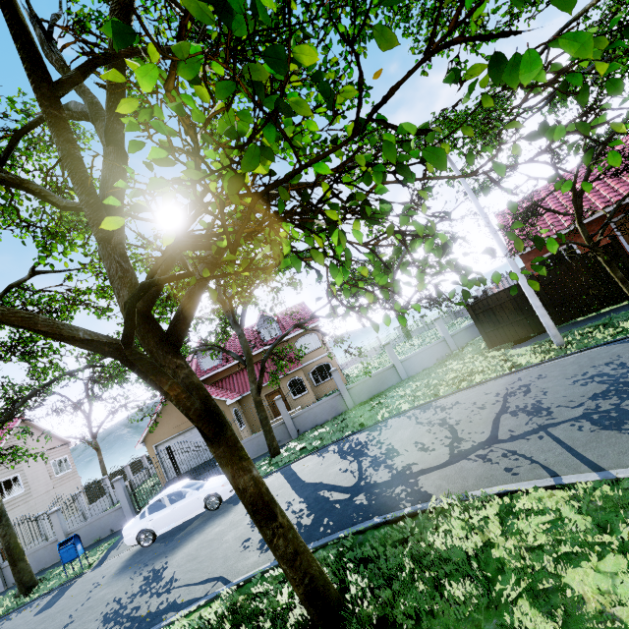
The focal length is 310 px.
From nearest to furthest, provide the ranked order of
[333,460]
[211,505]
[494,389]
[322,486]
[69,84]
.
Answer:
[69,84], [322,486], [494,389], [333,460], [211,505]

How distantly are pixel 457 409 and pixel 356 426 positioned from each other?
4.98 m

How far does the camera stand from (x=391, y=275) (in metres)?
3.40

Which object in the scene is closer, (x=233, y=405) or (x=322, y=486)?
(x=322, y=486)

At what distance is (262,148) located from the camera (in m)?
1.58

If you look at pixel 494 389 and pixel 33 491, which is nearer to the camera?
pixel 494 389

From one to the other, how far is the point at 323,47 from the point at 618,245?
1319cm

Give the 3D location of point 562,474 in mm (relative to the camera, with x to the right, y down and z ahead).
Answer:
(4260, 2741, 5398)

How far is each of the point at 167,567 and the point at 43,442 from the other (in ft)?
82.1

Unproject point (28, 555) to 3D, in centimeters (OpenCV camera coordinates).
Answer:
(-1480, 1247, 1625)

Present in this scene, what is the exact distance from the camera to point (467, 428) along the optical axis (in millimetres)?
8742

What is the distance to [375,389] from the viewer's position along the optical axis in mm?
18938

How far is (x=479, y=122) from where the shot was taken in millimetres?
12594

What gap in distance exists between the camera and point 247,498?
462 centimetres

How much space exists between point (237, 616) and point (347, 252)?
6810 millimetres

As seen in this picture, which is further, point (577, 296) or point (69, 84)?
point (577, 296)

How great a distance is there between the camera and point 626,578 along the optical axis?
130 inches

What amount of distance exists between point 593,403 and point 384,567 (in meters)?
5.83

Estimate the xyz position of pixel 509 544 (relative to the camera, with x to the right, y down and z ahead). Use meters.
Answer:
(2.73, 3.23, 4.40)

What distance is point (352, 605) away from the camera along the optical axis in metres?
4.85

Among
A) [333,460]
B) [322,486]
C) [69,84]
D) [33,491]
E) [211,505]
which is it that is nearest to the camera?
[69,84]

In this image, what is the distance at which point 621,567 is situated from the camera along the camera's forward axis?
336 centimetres

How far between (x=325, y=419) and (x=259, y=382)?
4938 mm
